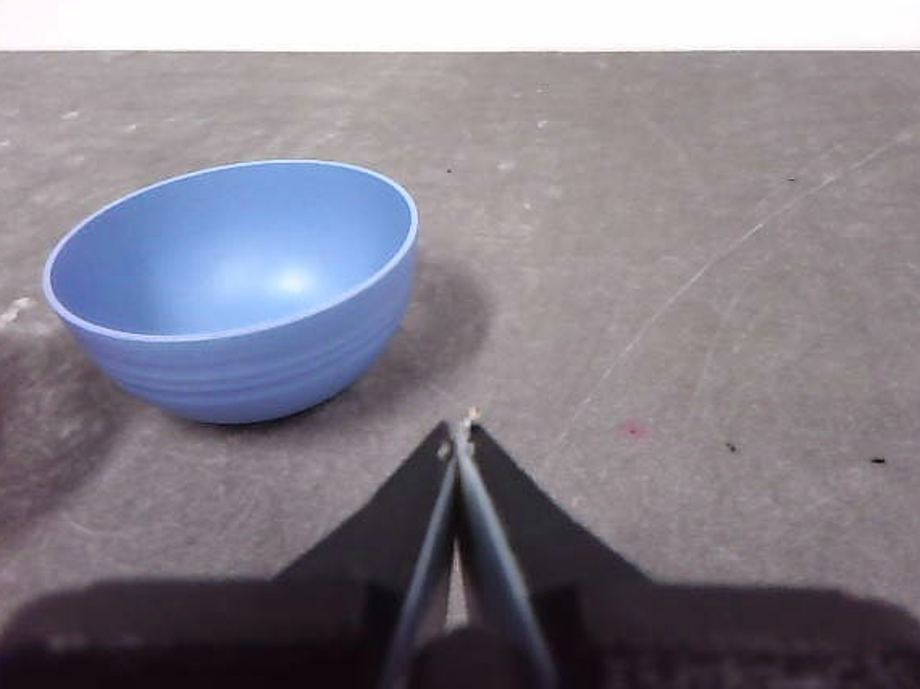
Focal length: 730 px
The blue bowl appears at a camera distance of three hundred sixty-two millimetres.
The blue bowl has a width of one hundred thirty-five millimetres.
